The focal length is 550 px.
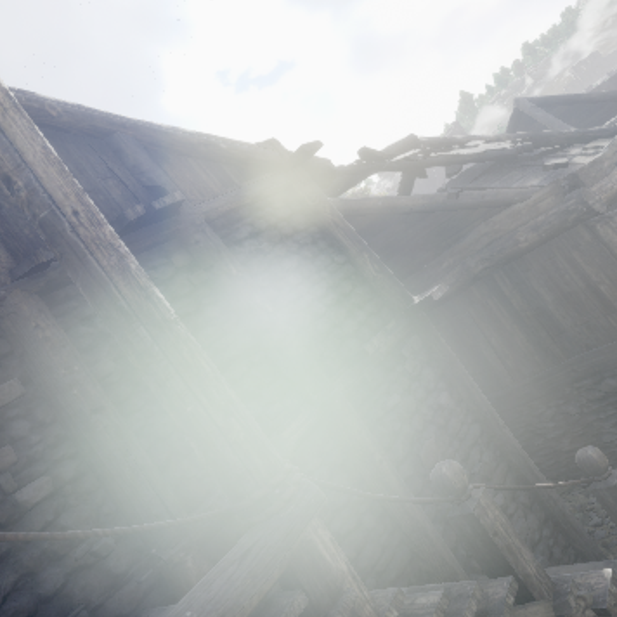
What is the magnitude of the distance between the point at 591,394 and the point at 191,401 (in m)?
9.19

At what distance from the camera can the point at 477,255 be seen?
1094cm

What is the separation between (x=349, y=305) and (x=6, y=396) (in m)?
4.63

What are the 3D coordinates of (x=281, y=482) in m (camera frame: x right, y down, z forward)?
(-0.18, 1.05, 3.60)

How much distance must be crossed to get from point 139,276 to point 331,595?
228 centimetres

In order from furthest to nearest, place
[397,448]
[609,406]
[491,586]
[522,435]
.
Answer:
[522,435]
[609,406]
[397,448]
[491,586]

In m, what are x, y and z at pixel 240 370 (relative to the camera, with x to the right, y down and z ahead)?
(-0.81, 0.67, 6.55)

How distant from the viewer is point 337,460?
677cm

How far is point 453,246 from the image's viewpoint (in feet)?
37.1

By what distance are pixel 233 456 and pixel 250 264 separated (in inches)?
162

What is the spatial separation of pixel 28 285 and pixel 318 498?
356 centimetres

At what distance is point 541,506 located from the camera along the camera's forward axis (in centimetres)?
875

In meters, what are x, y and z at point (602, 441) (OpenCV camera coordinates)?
(5.32, 2.32, 10.80)

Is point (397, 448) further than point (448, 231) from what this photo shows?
No

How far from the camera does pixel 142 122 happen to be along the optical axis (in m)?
7.16

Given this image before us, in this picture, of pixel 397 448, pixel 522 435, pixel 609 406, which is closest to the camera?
pixel 397 448

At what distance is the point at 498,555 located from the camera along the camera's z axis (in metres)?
4.62

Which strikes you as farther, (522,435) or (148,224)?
(522,435)

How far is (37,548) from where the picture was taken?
470 centimetres

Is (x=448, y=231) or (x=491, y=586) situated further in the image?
(x=448, y=231)

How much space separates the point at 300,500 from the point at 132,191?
4.59m

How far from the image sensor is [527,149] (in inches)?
469

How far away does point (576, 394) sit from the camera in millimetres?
10764
